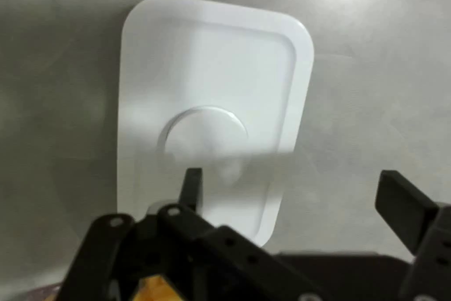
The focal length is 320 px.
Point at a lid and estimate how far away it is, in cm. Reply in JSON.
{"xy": [241, 67], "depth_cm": 18.4}
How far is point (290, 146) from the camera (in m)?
0.200
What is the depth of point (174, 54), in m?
0.179
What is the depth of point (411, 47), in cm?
22.0
